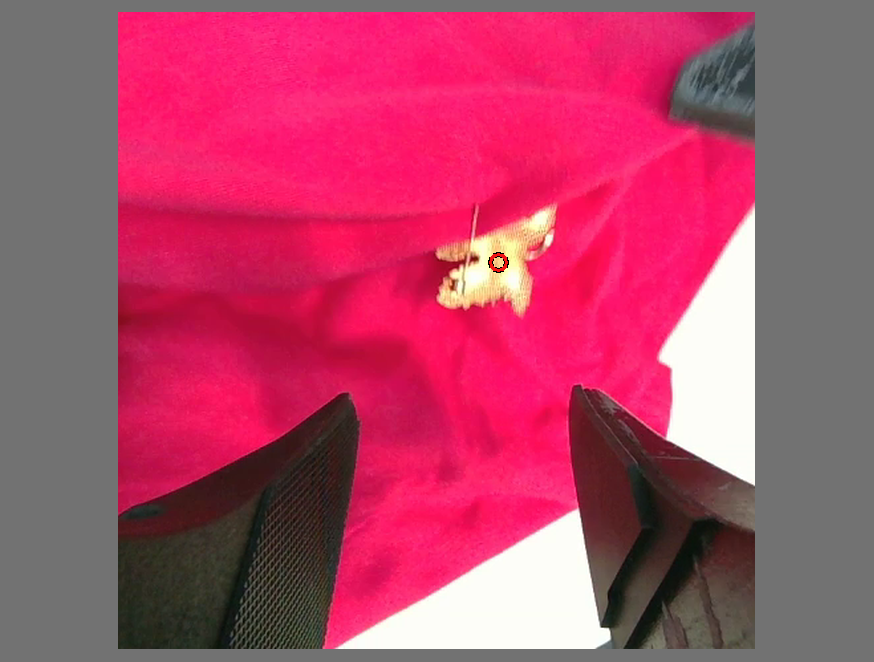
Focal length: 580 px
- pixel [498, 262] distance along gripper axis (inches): 2.0
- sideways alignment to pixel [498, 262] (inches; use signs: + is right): 0.3
